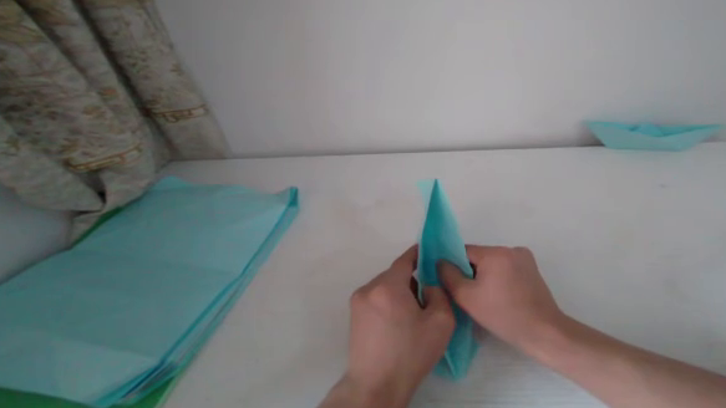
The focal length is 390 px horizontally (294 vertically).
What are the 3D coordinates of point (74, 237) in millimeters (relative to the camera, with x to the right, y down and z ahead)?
(-327, 42, 542)

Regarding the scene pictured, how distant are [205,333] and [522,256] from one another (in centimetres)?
29.6

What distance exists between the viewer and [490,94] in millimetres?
536

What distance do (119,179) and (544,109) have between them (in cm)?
57.4

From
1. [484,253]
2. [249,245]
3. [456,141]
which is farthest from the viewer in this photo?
[456,141]

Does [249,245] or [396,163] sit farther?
[396,163]

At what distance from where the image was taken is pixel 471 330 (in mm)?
333

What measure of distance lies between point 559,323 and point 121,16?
55.3 centimetres

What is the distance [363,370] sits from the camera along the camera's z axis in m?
0.30

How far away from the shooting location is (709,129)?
488mm

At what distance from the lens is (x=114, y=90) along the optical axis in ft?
1.39

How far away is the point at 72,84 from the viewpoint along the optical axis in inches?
14.75

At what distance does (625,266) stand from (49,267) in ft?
1.98

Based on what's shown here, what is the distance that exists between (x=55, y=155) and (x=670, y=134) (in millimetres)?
769

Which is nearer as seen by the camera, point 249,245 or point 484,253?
point 484,253

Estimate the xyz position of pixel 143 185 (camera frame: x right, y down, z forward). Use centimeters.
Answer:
(-26.8, -3.8, 54.8)

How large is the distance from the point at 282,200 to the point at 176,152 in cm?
25.8

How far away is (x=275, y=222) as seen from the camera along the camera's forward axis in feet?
1.67

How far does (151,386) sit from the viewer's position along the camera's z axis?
383 millimetres

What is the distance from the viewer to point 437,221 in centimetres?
33.7

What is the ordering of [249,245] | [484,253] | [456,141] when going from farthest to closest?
[456,141] → [249,245] → [484,253]

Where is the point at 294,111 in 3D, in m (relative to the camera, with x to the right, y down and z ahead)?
(-0.111, -0.201, 0.638)
